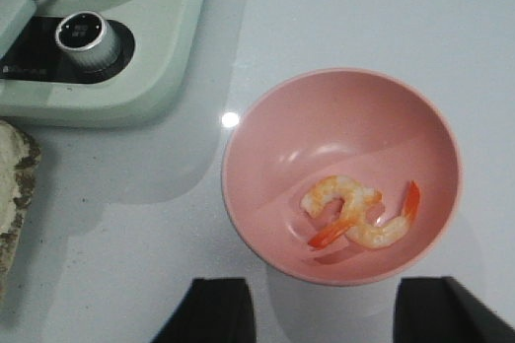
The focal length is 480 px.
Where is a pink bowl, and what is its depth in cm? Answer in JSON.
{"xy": [356, 123], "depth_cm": 31.8}
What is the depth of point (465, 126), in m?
0.345
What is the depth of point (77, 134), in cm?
36.0
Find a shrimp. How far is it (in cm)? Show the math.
Location: (373, 237)
Endpoints: (356, 242), (419, 201)
Size in pixels = sqrt((419 - 356)^2 + (242 - 201)^2) = 75 px
Physical size ≈ 4.6 cm
Depth = focal length * physical size / size in pixels = 480 * 4.6 / 75 = 29.4 cm
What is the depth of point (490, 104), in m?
0.350
